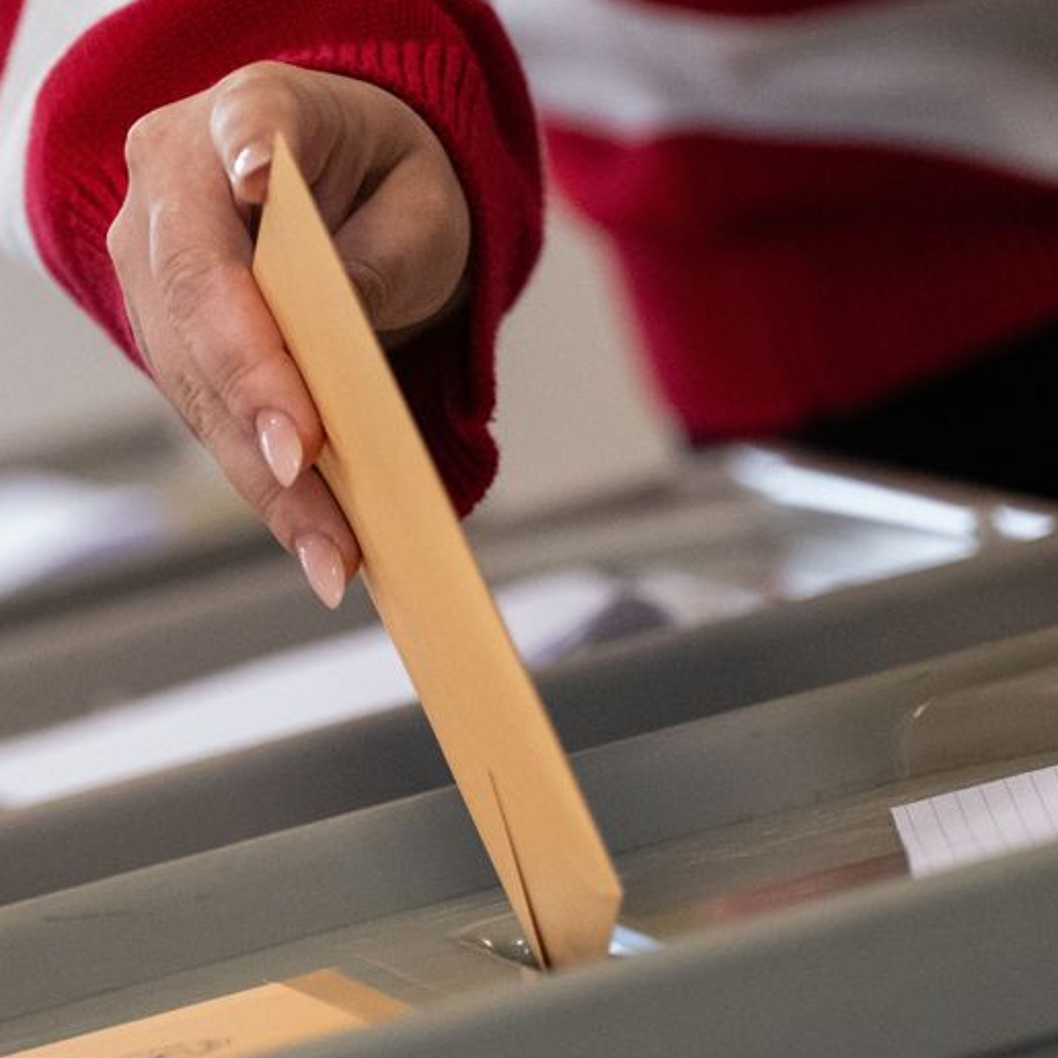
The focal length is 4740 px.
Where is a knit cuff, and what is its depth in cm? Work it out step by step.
Position in the image: (335, 40)
Edge pixels: (85, 35), (539, 247)
Span in pixels = √((539 - 85)² + (247 - 35)²) = 501 px
Physical span ≈ 10.6 cm
Distance from the camera = focal length × physical span / span in pixels = 4740 × 10.6 / 501 = 100.3 cm
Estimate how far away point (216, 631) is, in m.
1.23
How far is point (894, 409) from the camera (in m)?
1.29
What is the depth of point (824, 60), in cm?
120.4
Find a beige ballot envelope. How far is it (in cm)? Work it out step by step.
Position in the image: (432, 594)
Edge pixels: (280, 138), (590, 956)
Span in pixels = √((590 - 280)² + (956 - 138)²) = 875 px
Physical span ≈ 16.4 cm
Distance from the camera = focal length × physical span / span in pixels = 4740 × 16.4 / 875 = 88.8 cm
